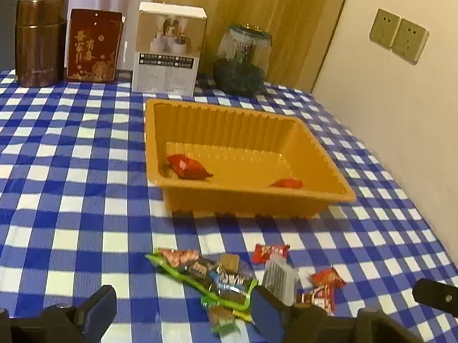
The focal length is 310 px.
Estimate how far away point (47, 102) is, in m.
0.518
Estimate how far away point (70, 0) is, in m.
1.137
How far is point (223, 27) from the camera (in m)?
0.650
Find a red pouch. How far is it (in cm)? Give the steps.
Position in the image: (189, 169)
Edges: (167, 159), (207, 177)
Size in the image = √((207 − 167)² + (177 − 159)²) = 44 px
Actual size ≈ 6.0 cm
Distance = focal length × actual size / size in the image = 310 × 6.0 / 44 = 42.3 cm
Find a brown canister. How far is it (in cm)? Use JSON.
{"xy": [42, 16], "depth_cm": 46.4}
